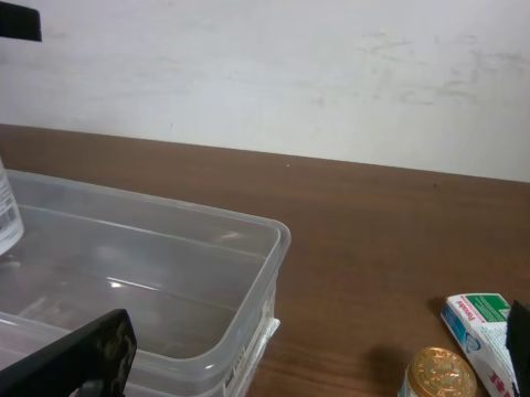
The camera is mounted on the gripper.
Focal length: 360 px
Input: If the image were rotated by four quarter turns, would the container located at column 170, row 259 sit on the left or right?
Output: Left
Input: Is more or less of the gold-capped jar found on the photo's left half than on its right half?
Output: Less
